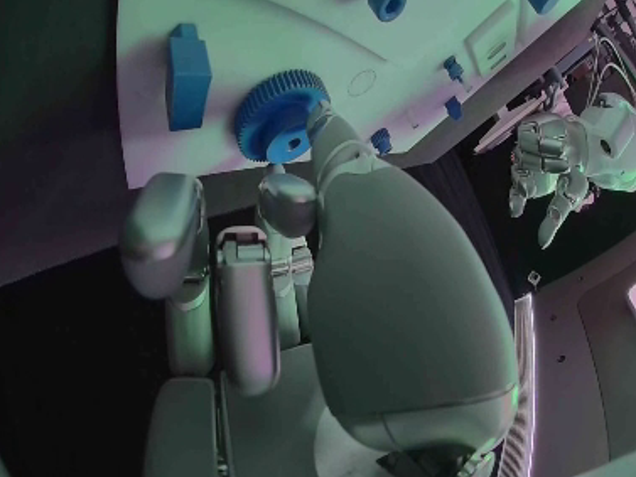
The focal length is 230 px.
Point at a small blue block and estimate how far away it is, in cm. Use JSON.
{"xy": [189, 78], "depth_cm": 5.6}
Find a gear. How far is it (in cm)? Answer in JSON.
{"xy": [270, 123], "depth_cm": 11.6}
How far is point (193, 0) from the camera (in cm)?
5.5
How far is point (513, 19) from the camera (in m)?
0.141
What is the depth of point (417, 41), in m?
0.120
